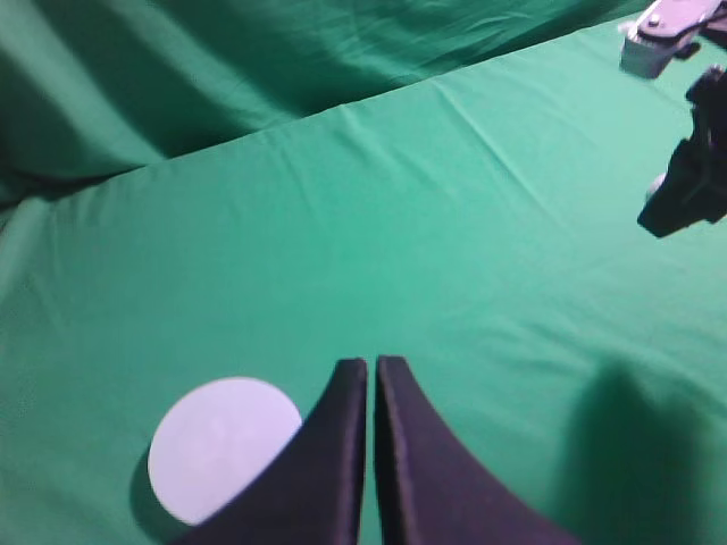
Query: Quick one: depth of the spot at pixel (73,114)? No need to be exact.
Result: About 63 cm
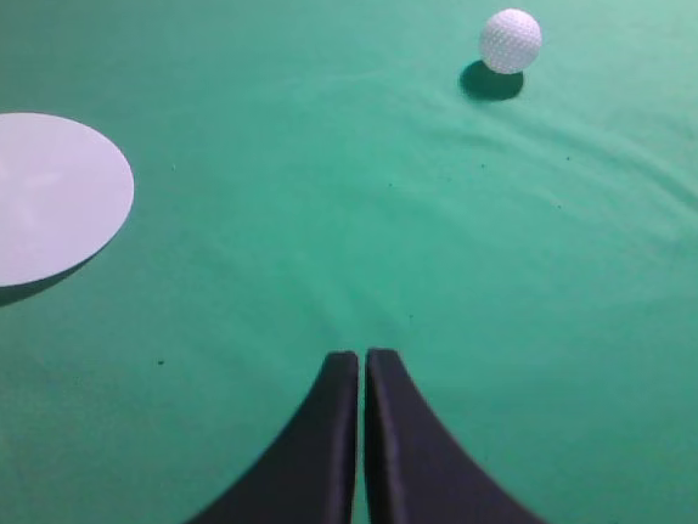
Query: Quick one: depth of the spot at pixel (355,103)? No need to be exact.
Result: About 38 cm
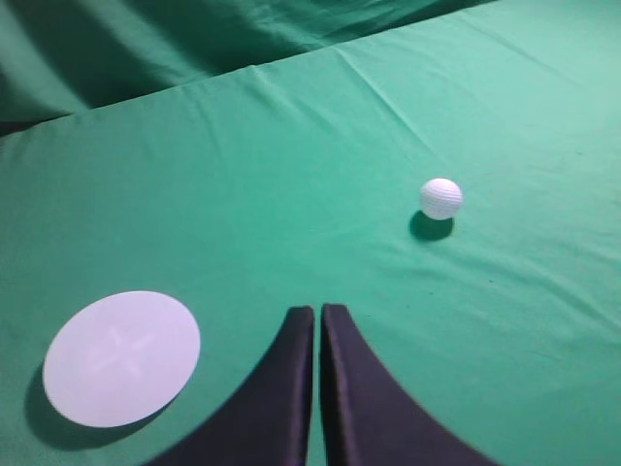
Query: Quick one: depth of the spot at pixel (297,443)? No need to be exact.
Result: About 6 cm
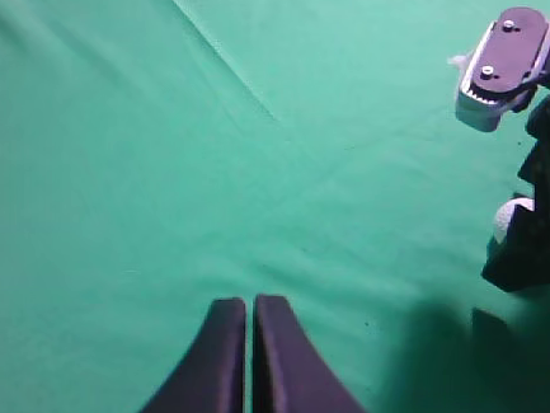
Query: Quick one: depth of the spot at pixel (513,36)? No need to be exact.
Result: About 34 cm
